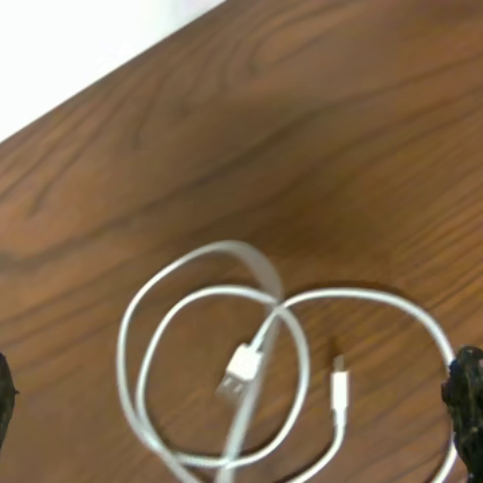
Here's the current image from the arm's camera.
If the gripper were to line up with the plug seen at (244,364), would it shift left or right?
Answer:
right
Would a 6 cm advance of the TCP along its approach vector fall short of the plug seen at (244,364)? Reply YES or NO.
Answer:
YES
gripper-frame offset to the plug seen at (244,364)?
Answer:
right by 1.1 cm, down by 7.6 cm and forward by 10.1 cm
